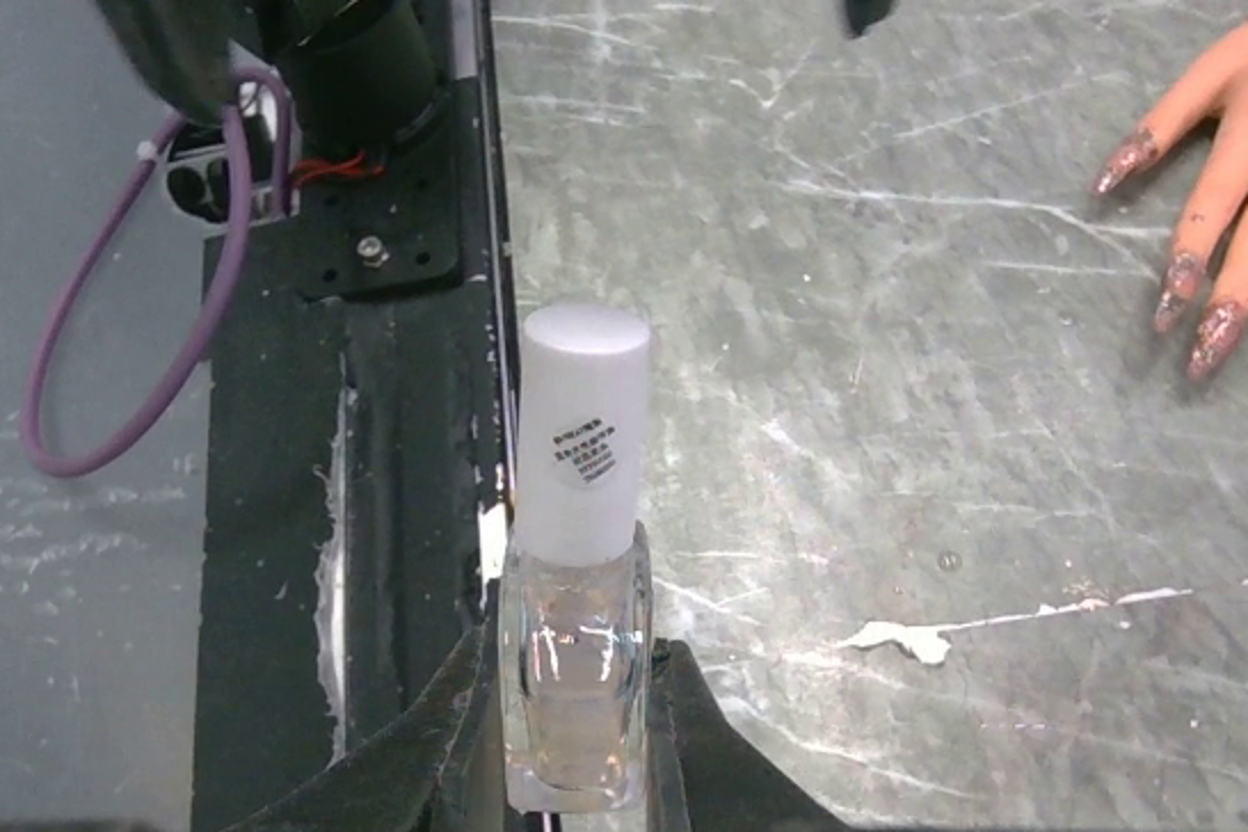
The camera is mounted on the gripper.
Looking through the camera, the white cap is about 114 mm away.
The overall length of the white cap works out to 32 mm.
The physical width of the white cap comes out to 15 mm.
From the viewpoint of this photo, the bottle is 127 mm away.
